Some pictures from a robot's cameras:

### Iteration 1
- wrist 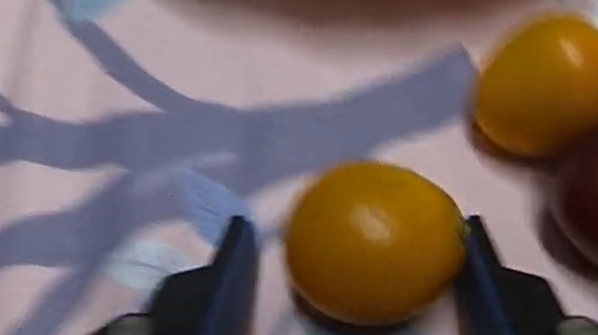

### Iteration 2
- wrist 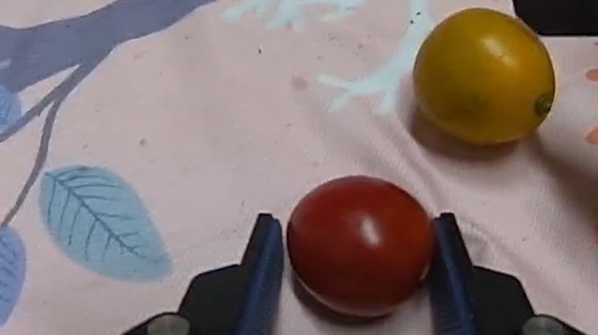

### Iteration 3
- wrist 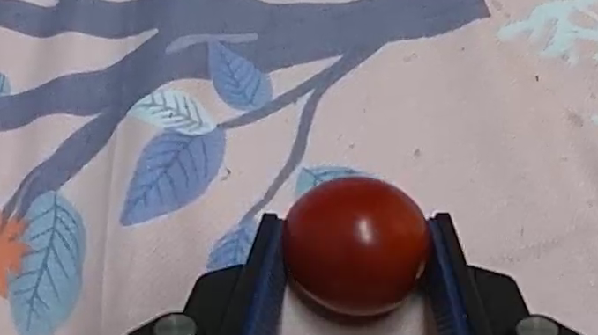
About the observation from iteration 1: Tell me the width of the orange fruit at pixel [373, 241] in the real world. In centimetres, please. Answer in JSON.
{"estimate_cm": 3.6}
